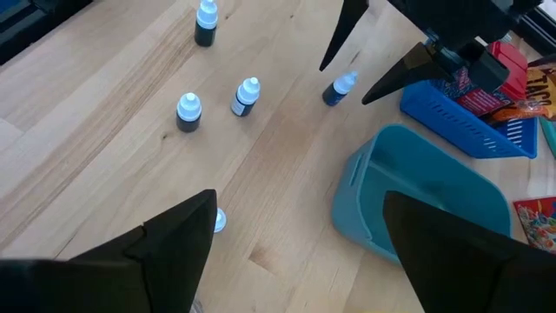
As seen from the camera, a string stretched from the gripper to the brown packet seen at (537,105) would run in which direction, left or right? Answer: right
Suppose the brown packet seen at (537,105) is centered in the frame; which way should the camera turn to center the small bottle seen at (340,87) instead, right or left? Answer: left
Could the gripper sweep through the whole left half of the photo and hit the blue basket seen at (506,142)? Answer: no
